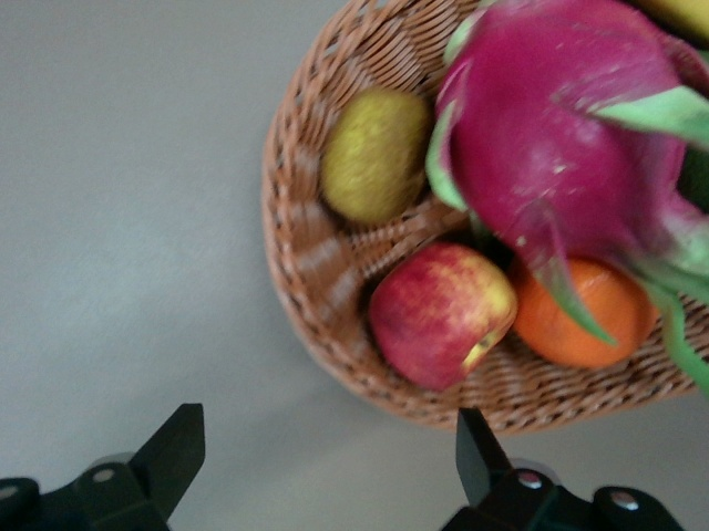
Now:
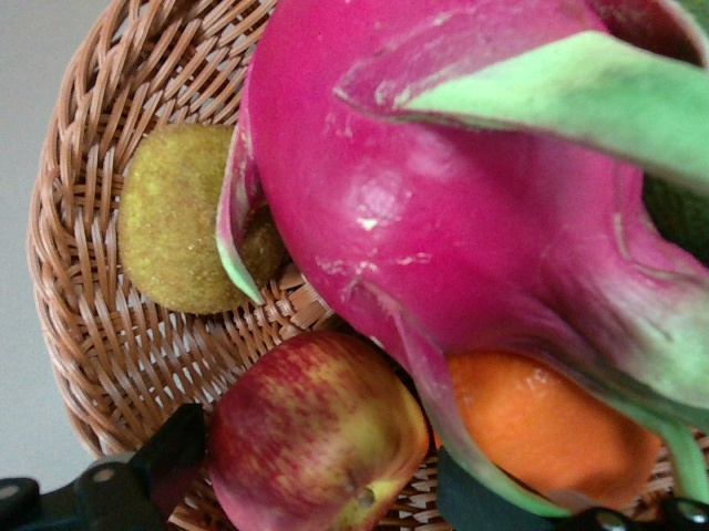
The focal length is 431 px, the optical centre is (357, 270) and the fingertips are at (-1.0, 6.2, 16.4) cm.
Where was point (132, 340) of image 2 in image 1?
[310, 236]
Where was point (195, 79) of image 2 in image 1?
[380, 61]
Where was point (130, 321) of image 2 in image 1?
[312, 223]
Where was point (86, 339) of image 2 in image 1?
[293, 229]
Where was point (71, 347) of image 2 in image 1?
[289, 233]
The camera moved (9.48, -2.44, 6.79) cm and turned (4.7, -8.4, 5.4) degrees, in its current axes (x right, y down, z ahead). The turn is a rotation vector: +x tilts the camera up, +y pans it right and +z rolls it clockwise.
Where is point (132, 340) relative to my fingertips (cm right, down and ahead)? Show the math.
Match in image 1: (310, 236)
Lens distortion: small
Without the rotation = (310, 236) rotated by (-4.7, 8.4, -5.4) degrees = (372, 273)
Disparity in x = 372 - 132 = 240 px
Pixels from centre = 372 - 357 = 15 px
Depth = (focal length * move right - pixels from centre * move ahead) / disparity = (431 * 9.48 - 15 * 6.79) / 240 = (4085.88 - 101.85) / 240 = 3984.03 / 240 = 16.6 cm
Right of the camera = (x - centre x) * depth / focal length = (132 - 357) * 16.6 / 431 = -8.7 cm
Down from the camera = (y - centre y) * depth / focal length = (340 - 270) * 16.6 / 431 = 2.7 cm
From the fingertips = (right, down, depth) - fingertips = (-8.7, 2.7, 16.6) - (-1.0, 6.2, 16.4) = (-7.7, -3.5, 0.2) cm
Between the fingers? no
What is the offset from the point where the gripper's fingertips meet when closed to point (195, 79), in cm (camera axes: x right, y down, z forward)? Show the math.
Match in image 1: (380, 61)
Lens distortion: small
Without the rotation = (380, 61) rotated by (-4.7, 8.4, -5.4) degrees = (424, 96)
Disparity in x = 424 - 195 = 229 px
Pixels from centre = 424 - 357 = 67 px
Depth = (focal length * move right - pixels from centre * move ahead) / disparity = (431 * 9.48 - 67 * 6.79) / 229 = (4085.88 - 454.93) / 229 = 3630.95 / 229 = 15.9 cm
Right of the camera = (x - centre x) * depth / focal length = (195 - 357) * 15.9 / 431 = -6.0 cm
Down from the camera = (y - centre y) * depth / focal length = (79 - 270) * 15.9 / 431 = -7.0 cm
From the fingertips = (right, down, depth) - fingertips = (-6.0, -7.0, 15.9) - (-1.0, 6.2, 16.4) = (-5.0, -13.2, -0.5) cm
Between the fingers? no
